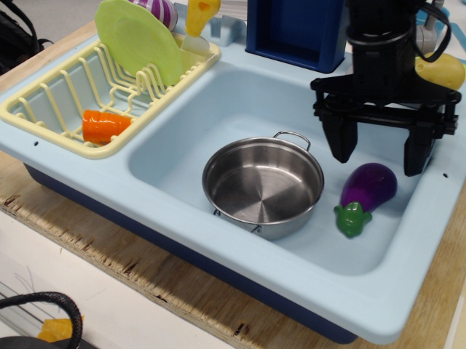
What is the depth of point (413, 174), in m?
0.326
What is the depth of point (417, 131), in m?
0.297
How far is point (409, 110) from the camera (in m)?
0.311
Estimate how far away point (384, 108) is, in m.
0.319
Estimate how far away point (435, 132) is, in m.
0.302
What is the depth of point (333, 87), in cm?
32.1
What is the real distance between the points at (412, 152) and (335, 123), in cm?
5.8
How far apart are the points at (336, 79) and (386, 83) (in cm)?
4.7
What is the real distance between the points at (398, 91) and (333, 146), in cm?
7.0
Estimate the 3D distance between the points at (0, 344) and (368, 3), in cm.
29.8
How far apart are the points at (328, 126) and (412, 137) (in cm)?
6.1
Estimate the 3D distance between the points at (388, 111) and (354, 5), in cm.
8.3
